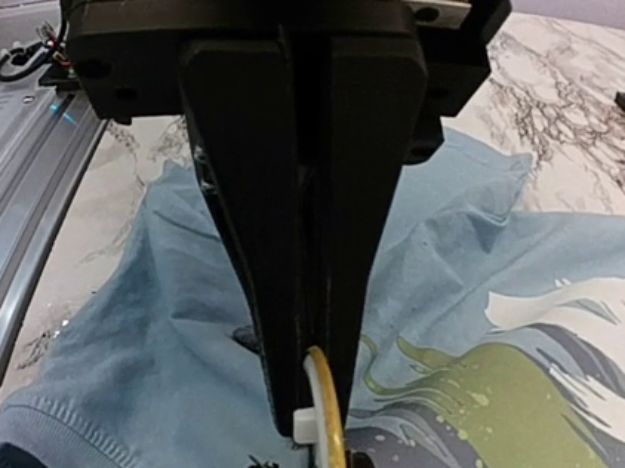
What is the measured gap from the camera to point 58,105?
1.173 ft

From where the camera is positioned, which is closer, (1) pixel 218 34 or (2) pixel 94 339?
(1) pixel 218 34

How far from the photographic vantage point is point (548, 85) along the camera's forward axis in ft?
1.388

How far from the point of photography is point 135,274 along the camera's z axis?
0.682 feet

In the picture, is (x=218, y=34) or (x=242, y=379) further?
(x=242, y=379)

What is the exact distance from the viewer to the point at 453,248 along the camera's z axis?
0.734ft

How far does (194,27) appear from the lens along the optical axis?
85 millimetres

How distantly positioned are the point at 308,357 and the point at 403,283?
0.382 feet

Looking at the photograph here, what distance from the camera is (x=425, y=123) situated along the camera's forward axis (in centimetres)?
13.9

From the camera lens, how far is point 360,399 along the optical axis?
0.169 metres

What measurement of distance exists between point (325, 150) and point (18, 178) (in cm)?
27.1

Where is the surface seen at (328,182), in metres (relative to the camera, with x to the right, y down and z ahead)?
(0.003, -0.009, 0.094)

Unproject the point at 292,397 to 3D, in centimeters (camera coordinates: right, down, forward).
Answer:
(-0.4, 3.2, 9.8)

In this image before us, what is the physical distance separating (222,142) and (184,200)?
148 mm

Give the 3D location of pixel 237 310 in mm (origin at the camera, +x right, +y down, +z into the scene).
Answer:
(-29, 30, 199)

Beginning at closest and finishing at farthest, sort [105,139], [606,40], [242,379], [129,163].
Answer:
[242,379] < [129,163] < [105,139] < [606,40]

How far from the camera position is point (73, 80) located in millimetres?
375

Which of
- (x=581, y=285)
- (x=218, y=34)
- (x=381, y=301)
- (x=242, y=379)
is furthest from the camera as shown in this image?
(x=581, y=285)

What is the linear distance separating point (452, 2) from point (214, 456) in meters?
0.156

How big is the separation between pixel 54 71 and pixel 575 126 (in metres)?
0.436

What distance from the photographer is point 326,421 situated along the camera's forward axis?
0.279 ft

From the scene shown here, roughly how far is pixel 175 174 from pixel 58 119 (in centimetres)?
15.9

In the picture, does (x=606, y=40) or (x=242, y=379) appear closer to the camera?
(x=242, y=379)
